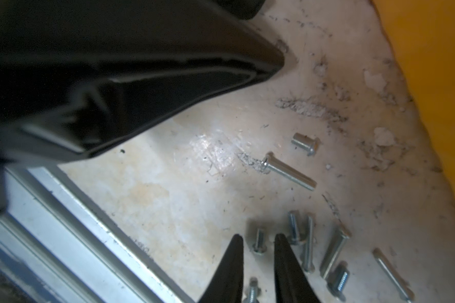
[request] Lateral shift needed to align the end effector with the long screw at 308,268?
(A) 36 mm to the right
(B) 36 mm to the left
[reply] (A)
